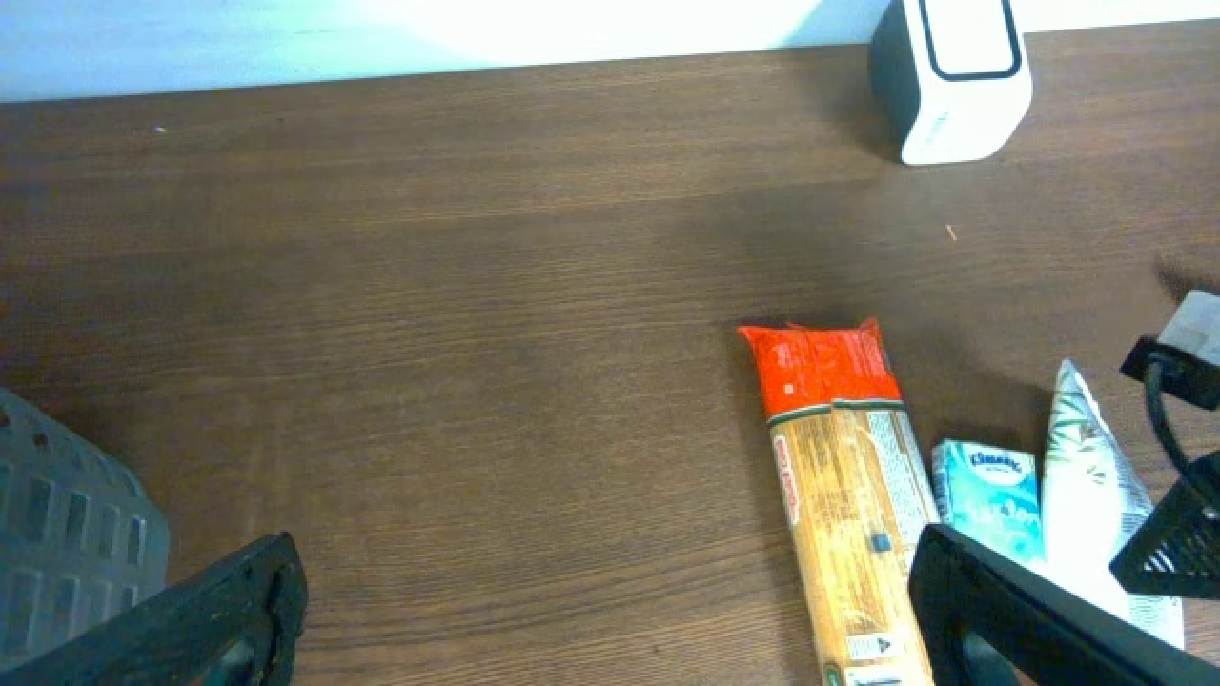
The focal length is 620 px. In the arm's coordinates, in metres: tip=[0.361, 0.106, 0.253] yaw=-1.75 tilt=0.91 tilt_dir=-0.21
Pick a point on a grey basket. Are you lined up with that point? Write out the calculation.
Grey basket: at (82, 524)
Spot straight below the gripper: (584, 624)
Gap right in the picture ≈ -0.208 m
Gap up in the picture ≈ 0.029 m
Picture right, in the arm's axes = (cos(yaw), sin(yaw)) = (cos(-1.75), sin(-1.75)) = (-0.178, -0.984)
Picture up, in the arm's axes = (-sin(yaw), cos(yaw)) = (0.984, -0.178)
Move = gap right × picture right + gap up × picture up = -0.208 × (-0.178, -0.984) + 0.029 × (0.984, -0.178) = (0.066, 0.200) m
Target = tip + move = (0.361, 0.106) + (0.066, 0.200) = (0.427, 0.306) m
Length of the move = √(0.066² + 0.200²) = 0.211 m
Lined up (within 0.02 m)? 0.211 ≥ 0.02, so no
